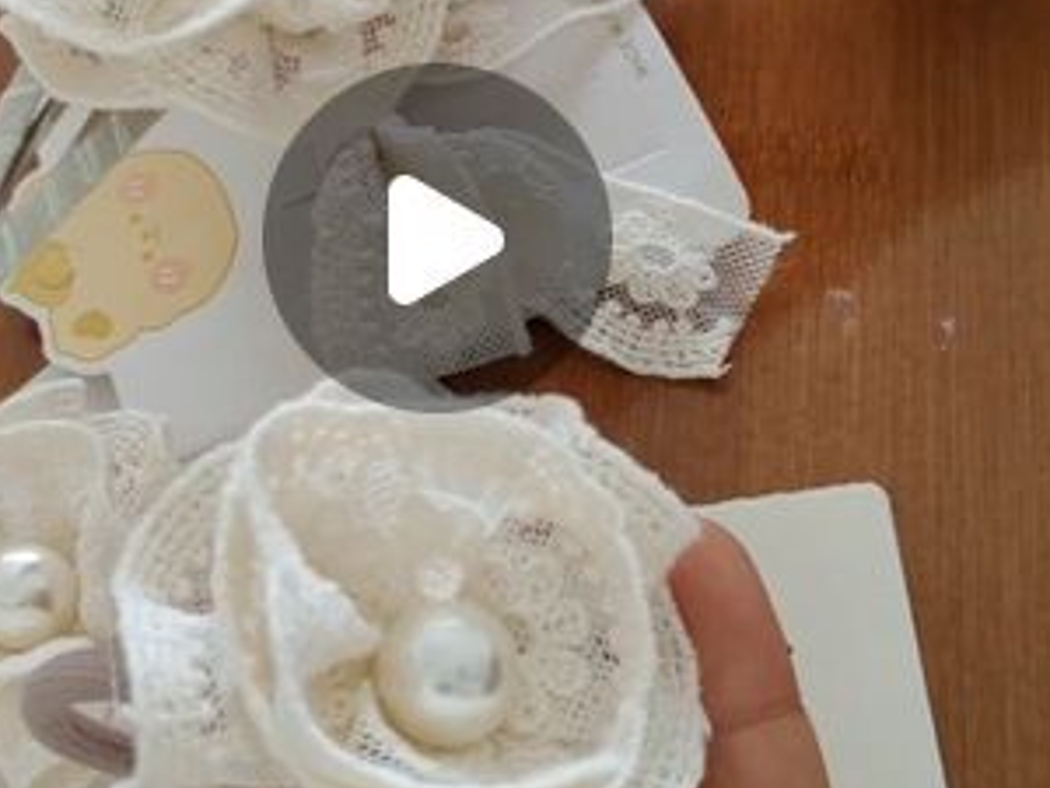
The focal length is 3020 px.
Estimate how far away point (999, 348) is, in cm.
43.4
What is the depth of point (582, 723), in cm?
36.8
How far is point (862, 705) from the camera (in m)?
0.411
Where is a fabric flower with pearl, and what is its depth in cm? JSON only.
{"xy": [400, 695], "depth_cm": 36.6}
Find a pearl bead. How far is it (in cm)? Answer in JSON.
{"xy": [446, 674], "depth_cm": 36.5}
